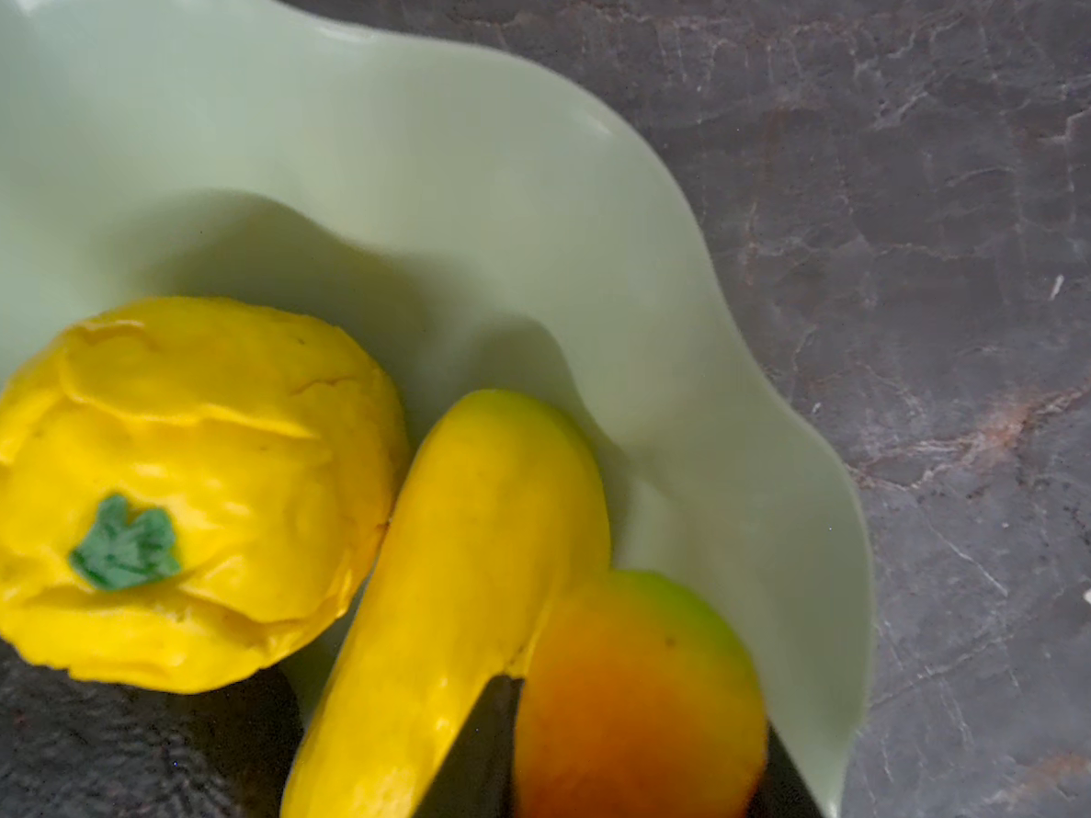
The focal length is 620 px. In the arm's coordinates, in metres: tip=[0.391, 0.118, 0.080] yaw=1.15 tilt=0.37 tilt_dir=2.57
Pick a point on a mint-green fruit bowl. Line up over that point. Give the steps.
Mint-green fruit bowl: at (72, 130)
Where the gripper would land: (624, 704)
Offset right in the picture ≈ -0.091 m
Offset up in the picture ≈ 0.083 m
Picture right, in the arm's axes = (cos(yaw), sin(yaw)) = (cos(1.15), sin(1.15)) = (0.408, 0.913)
Picture up, in the arm's axes = (-sin(yaw), cos(yaw)) = (-0.913, 0.408)
Move = offset right · picture right + offset up · picture up = -0.091 · (0.408, 0.913) + 0.083 · (-0.913, 0.408) = (-0.113, -0.049) m
New position = tip + move = (0.391, 0.118) + (-0.113, -0.049) = (0.278, 0.069) m
Distance to move = √((-0.113)² + (-0.049)²) = 0.123 m
Lined up already (within 0.02 m)? 0.123 ≥ 0.02, so no
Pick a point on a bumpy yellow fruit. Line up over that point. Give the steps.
Bumpy yellow fruit: at (212, 417)
Where the gripper would land: (624, 704)
Offset right in the picture ≈ -0.066 m
Offset up in the picture ≈ 0.040 m
Picture right, in the arm's axes = (cos(yaw), sin(yaw)) = (cos(1.15), sin(1.15)) = (0.408, 0.913)
Picture up, in the arm's axes = (-sin(yaw), cos(yaw)) = (-0.913, 0.408)
Move = offset right · picture right + offset up · picture up = -0.066 · (0.408, 0.913) + 0.040 · (-0.913, 0.408) = (-0.063, -0.044) m
New position = tip + move = (0.391, 0.118) + (-0.063, -0.044) = (0.328, 0.074) m
Distance to move = √((-0.063)² + (-0.044)²) = 0.077 m
Lined up already (within 0.02 m)? 0.077 ≥ 0.02, so no
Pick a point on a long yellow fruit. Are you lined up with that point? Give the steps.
Long yellow fruit: at (501, 513)
Where the gripper would land: (624, 704)
Offset right in the picture ≈ -0.020 m
Offset up in the picture ≈ 0.021 m
Picture right, in the arm's axes = (cos(yaw), sin(yaw)) = (cos(1.15), sin(1.15)) = (0.408, 0.913)
Picture up, in the arm's axes = (-sin(yaw), cos(yaw)) = (-0.913, 0.408)
Move = offset right · picture right + offset up · picture up = -0.020 · (0.408, 0.913) + 0.021 · (-0.913, 0.408) = (-0.027, -0.010) m
New position = tip + move = (0.391, 0.118) + (-0.027, -0.010) = (0.364, 0.108) m
Distance to move = √((-0.027)² + (-0.010)²) = 0.029 m
Lined up (within 0.02 m)? 0.029 ≥ 0.02, so no
